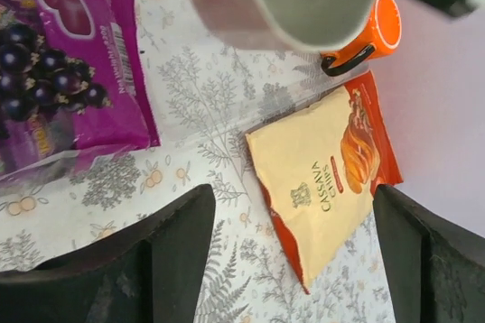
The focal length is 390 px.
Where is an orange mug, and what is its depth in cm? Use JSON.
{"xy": [375, 44], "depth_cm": 47.2}
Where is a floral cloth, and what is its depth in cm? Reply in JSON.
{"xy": [223, 89], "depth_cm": 39.3}
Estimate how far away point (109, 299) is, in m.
0.068
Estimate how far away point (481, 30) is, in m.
0.485
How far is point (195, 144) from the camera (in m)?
0.365
